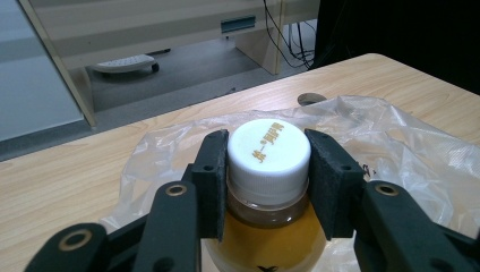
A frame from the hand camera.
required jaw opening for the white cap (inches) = 1.1
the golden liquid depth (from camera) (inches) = 3.3
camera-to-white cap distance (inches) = 3.5
